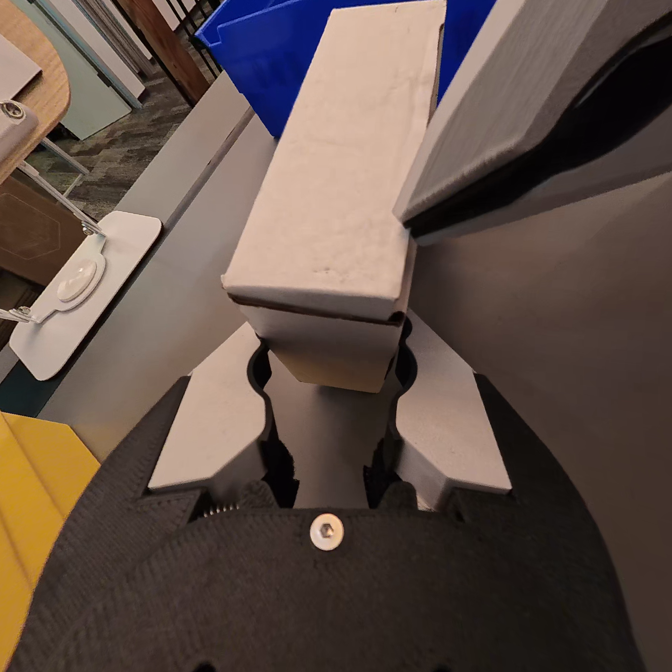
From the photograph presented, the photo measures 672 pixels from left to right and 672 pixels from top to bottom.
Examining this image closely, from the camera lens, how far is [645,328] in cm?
13.6

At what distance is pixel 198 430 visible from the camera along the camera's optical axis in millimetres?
73

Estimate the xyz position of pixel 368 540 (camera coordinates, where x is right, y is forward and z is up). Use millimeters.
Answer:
(6, 49, -36)

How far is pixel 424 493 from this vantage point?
0.068 m

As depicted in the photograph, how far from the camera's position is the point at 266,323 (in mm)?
92

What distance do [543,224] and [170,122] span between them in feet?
11.295

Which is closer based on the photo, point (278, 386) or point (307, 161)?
point (307, 161)

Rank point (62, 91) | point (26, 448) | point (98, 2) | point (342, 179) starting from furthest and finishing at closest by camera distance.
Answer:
point (98, 2) → point (62, 91) → point (26, 448) → point (342, 179)

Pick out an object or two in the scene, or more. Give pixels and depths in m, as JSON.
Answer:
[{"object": "yellow bin", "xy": [33, 491], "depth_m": 0.159}, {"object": "white mailer box", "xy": [338, 174], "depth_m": 0.084}, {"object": "grey table", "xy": [527, 363], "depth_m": 0.148}, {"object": "blue bin", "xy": [261, 72], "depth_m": 0.258}]

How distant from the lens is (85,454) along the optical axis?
229 mm

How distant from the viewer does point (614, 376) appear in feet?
0.435

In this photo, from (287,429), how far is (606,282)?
0.199 meters

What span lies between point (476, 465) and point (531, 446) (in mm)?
16

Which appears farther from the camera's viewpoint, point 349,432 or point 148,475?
point 349,432

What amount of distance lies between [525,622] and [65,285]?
0.494 m

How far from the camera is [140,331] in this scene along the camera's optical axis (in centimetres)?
28.1

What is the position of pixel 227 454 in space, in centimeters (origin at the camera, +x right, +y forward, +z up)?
(-2.6, 6.7, -2.8)

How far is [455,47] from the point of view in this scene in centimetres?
18.5
